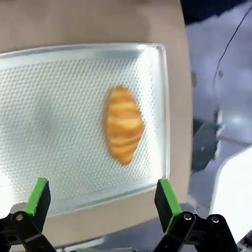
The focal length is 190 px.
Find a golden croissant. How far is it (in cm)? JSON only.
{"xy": [124, 124], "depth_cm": 31.7}
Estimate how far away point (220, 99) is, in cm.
164.6
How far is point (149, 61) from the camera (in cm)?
36.4
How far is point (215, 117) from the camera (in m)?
1.662
